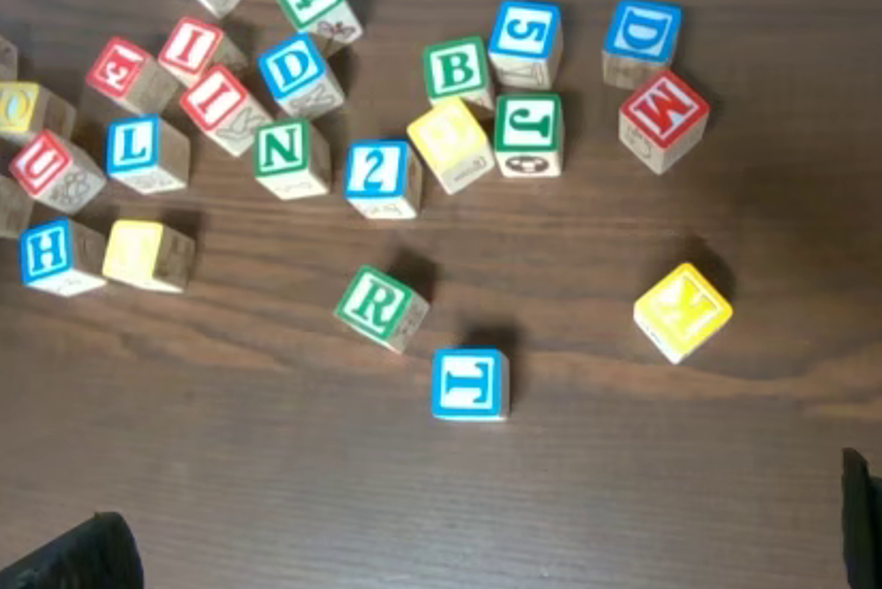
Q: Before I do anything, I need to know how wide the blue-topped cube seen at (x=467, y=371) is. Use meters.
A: Close to 0.033m.
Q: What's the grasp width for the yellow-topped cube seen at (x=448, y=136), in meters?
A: About 0.031m, judging by the image.
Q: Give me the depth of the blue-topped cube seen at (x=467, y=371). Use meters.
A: Roughly 0.309m.
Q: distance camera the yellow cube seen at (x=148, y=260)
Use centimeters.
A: The depth is 35.3cm.
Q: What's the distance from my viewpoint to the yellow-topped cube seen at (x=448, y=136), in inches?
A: 13.2in, roughly.
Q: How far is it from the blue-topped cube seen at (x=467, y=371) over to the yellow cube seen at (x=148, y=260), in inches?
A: It's about 7.0in.
